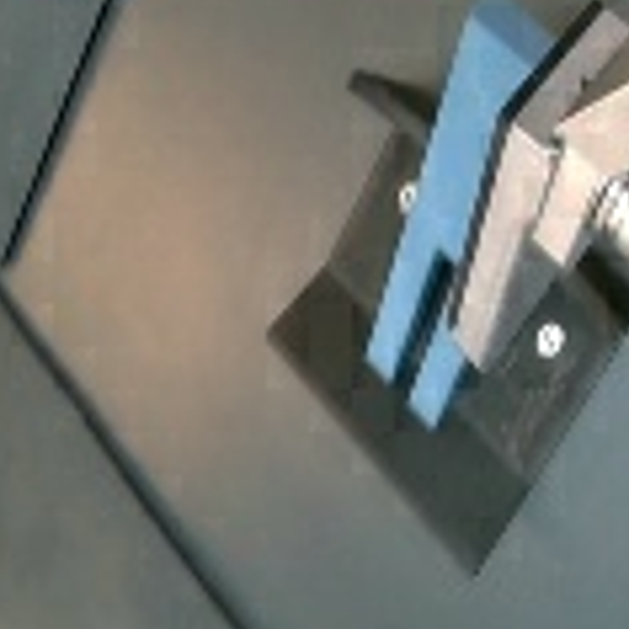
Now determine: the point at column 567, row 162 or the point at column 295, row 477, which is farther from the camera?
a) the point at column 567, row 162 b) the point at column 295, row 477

b

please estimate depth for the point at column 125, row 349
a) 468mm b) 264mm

a

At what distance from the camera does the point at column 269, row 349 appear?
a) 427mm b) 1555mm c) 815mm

a

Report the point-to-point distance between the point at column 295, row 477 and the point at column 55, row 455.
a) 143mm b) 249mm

a

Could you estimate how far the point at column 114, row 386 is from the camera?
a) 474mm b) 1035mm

a

